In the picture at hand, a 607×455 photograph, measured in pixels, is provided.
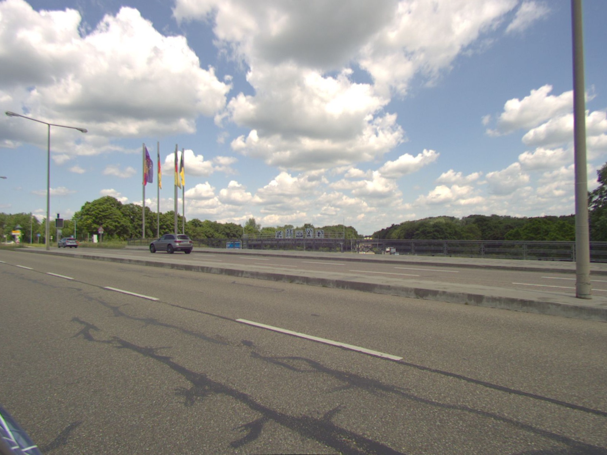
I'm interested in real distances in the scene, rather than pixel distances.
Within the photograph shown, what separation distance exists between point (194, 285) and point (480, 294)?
7.11m

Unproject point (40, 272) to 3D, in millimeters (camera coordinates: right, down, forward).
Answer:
(-10742, 1772, 15322)

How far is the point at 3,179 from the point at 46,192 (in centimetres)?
3560

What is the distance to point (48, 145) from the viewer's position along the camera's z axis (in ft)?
100

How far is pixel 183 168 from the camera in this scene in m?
79.5

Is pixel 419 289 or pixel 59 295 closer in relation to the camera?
pixel 419 289

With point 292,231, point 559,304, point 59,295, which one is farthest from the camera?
point 292,231

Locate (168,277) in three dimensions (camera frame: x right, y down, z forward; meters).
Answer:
(-4.44, 1.61, 12.38)

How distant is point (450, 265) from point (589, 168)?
13529 mm

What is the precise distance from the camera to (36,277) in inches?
520

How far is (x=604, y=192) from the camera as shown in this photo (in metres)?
21.0

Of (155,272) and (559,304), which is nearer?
(559,304)

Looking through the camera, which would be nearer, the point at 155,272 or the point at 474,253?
the point at 155,272

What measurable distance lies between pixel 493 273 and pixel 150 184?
7097 cm

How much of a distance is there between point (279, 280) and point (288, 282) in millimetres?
352

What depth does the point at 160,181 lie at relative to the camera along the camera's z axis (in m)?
73.6

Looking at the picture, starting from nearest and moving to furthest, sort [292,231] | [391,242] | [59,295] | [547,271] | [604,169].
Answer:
[59,295] → [547,271] → [604,169] → [391,242] → [292,231]

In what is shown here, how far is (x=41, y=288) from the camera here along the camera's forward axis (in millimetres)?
10360

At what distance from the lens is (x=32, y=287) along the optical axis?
421 inches

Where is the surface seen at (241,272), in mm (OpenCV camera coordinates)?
(-1951, 1379, 11898)

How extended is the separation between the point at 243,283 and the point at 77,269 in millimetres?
9666

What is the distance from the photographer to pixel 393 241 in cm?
2679

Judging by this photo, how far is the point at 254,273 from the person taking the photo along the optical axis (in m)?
11.5
